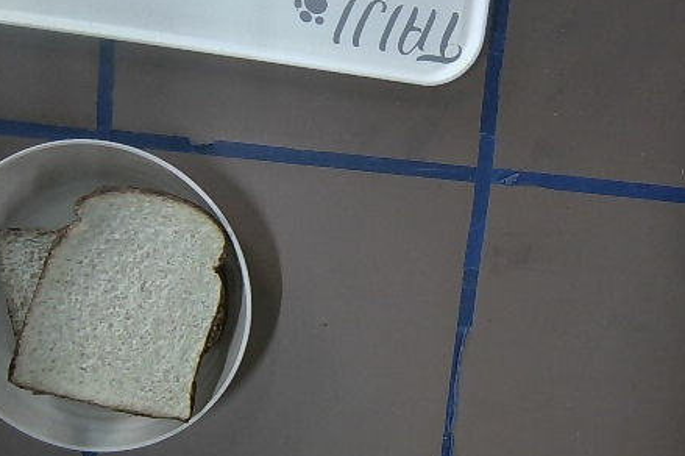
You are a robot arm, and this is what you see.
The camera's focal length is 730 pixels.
Query: To grasp the bread @ column 127, row 302, what opening width is needed? Tell me briefly.
Result: The physical width of the bread @ column 127, row 302 comes out to 10 cm.
